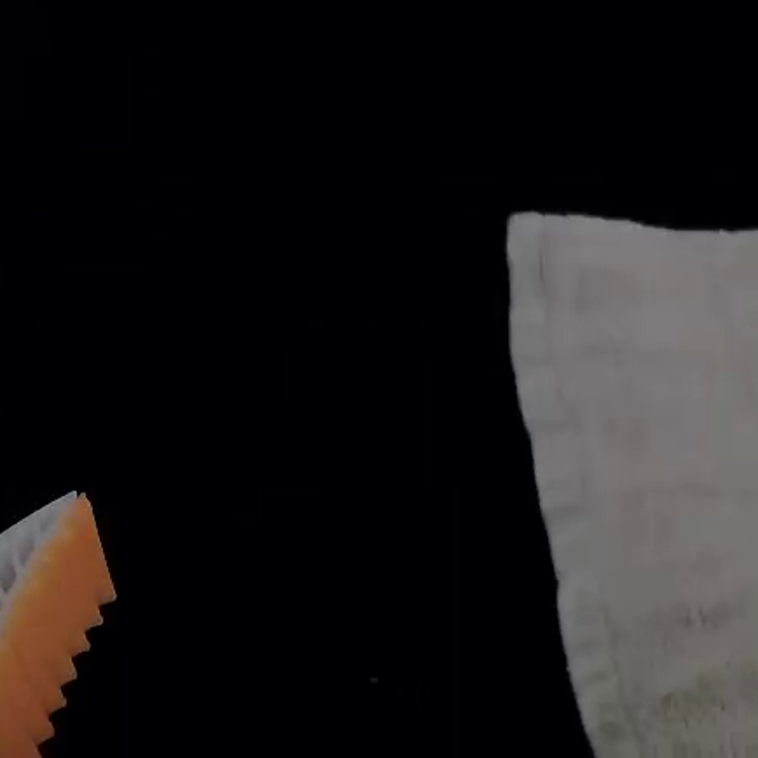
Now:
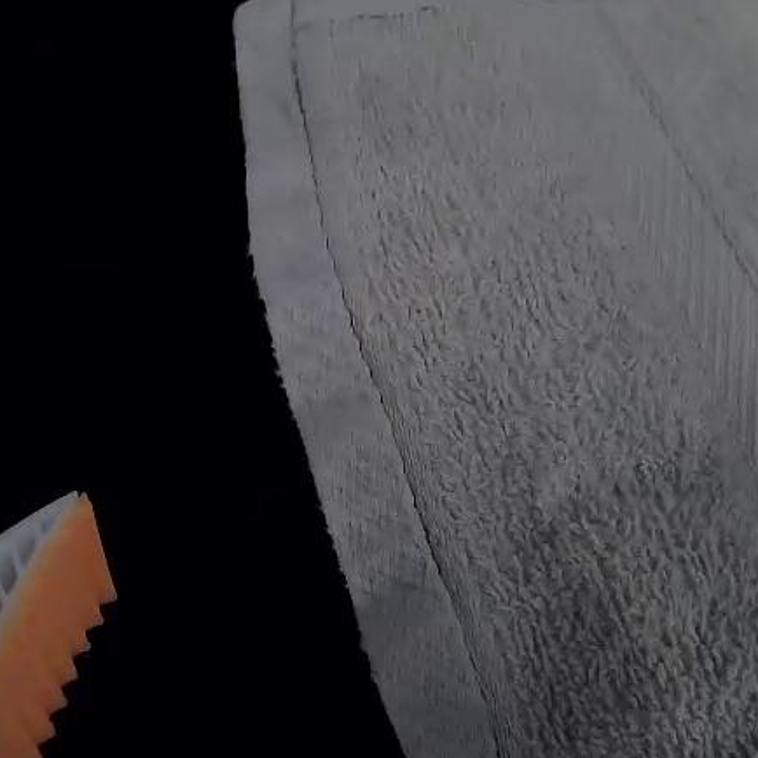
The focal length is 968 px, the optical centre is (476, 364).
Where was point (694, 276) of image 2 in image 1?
[729, 403]
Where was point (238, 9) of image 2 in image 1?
[510, 218]
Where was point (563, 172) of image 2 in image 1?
[672, 342]
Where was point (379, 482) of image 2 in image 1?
[567, 466]
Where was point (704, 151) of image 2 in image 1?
[747, 343]
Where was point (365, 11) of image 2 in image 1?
[581, 235]
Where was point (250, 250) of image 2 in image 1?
[512, 350]
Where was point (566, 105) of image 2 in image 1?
[679, 308]
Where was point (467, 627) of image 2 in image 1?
[599, 534]
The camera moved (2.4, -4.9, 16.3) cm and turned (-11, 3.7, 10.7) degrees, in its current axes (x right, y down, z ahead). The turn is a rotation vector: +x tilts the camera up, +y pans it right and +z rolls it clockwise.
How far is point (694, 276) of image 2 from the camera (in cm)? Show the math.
In image 1: (729, 403)
Lens distortion: too large to triangulate
Depth by eye ~ 16.9 cm
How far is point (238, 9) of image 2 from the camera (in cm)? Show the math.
In image 1: (510, 218)
Lens distortion: too large to triangulate
Depth by eye ~ 19.1 cm
